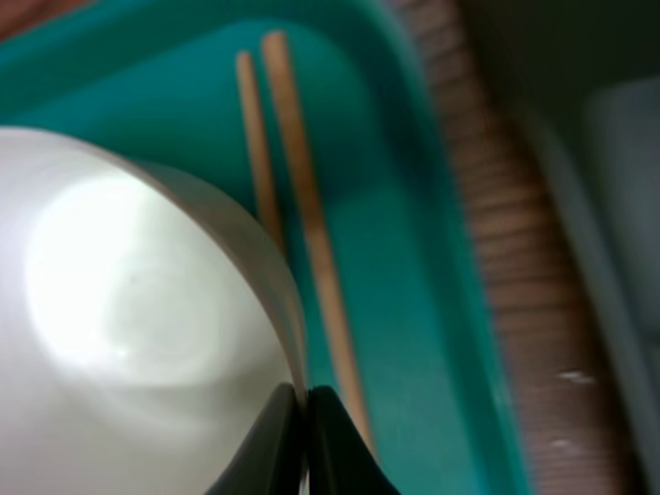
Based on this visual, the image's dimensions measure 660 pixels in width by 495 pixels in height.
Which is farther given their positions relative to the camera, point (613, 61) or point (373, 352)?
point (373, 352)

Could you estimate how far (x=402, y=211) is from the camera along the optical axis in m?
0.142

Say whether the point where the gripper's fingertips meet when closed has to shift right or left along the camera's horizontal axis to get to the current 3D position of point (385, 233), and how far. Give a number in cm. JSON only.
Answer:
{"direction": "right", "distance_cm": 2.4}

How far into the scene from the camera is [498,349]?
0.152m

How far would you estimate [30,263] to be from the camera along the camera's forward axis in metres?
0.124

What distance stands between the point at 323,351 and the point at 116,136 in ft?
0.327

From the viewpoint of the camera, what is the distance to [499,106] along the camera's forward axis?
13.2 cm

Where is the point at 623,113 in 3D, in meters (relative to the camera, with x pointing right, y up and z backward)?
(0.082, 0.038, -0.129)

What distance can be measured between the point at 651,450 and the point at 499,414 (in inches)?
2.22

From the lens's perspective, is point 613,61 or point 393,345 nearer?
point 613,61

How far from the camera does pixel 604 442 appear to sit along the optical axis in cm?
16.0

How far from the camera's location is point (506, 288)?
147 mm

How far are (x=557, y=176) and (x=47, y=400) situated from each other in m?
0.167

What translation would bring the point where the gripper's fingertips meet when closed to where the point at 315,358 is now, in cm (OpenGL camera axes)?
(0.1, -0.4, -6.0)

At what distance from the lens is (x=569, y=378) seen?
155mm

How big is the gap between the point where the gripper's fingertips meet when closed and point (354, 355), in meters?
0.062

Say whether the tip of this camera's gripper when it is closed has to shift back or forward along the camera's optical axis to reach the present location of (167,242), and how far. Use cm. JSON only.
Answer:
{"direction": "forward", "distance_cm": 3.2}

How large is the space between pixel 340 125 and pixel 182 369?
0.090 metres

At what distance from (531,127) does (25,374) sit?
16.6 centimetres

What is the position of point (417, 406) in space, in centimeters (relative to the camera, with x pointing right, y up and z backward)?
(3.0, -5.6, -15.8)

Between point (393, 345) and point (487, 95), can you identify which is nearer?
point (487, 95)

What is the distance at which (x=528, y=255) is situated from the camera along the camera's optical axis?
14.4 centimetres

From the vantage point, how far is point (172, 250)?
0.417ft

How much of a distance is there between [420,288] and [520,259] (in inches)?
1.28

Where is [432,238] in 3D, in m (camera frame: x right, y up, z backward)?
(0.031, 0.003, -0.137)
